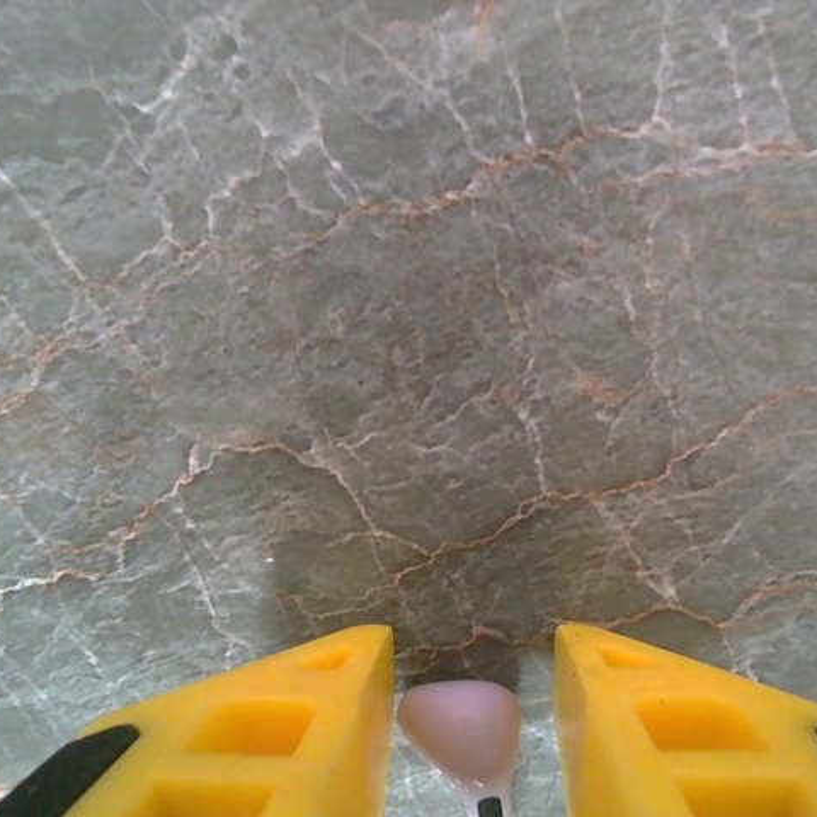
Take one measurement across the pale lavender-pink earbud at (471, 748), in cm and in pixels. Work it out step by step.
Real size ~ 1.4 cm
Opposite edges: (416, 748), (518, 748)
Size in pixels = 518 - 416 = 102 px
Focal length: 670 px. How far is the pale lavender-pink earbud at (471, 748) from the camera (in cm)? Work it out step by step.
Depth = focal length * real size / size in pixels = 670 * 1.4 / 102 = 9.2 cm
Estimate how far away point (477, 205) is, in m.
0.07
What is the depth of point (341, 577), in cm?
9.0
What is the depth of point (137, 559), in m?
0.09
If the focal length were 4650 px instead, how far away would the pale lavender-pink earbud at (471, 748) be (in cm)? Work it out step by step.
Depth = focal length * real size / size in pixels = 4650 * 1.4 / 102 = 63.8 cm
